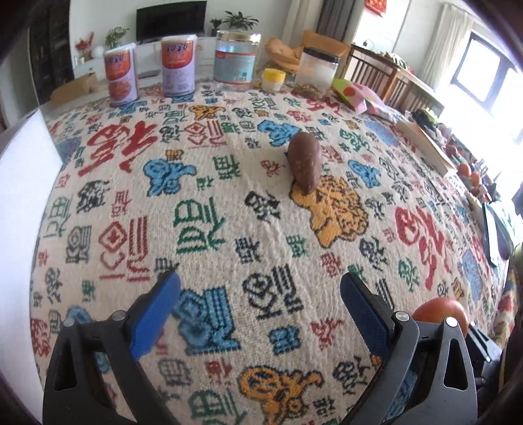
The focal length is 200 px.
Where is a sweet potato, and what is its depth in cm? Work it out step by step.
Position in the image: (305, 162)
Opposite edges: (289, 167), (322, 158)
Span in pixels = √((322 - 289)² + (167 - 158)²) = 34 px
Actual span ≈ 3.6 cm
Distance from the camera = focal length · actual span / span in pixels = 200 · 3.6 / 34 = 21.2 cm
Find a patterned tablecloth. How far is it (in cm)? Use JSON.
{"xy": [209, 229], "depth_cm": 16.9}
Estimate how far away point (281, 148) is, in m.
0.249
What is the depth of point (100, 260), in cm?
13.1
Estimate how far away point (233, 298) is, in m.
0.139
